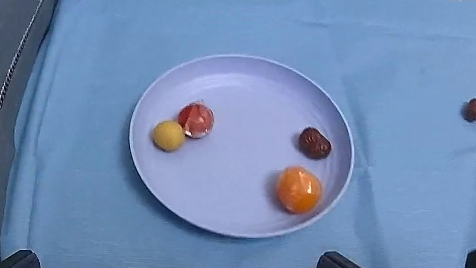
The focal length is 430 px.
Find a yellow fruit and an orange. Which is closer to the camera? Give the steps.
Yellow fruit: at (167, 137), depth ≈ 37.2 cm
Orange: at (298, 189), depth ≈ 33.2 cm
Depths: 33.2 < 37.2
Closer: orange
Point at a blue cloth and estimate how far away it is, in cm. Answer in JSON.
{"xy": [308, 11], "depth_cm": 51.5}
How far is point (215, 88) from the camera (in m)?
0.420
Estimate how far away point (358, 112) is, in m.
0.416
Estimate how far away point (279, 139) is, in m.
0.388
